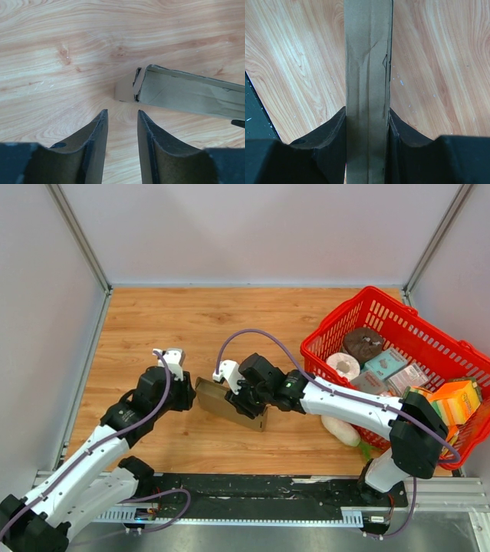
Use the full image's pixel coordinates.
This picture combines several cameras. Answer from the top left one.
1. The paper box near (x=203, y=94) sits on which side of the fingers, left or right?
right
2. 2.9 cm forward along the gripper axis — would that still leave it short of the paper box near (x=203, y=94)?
no
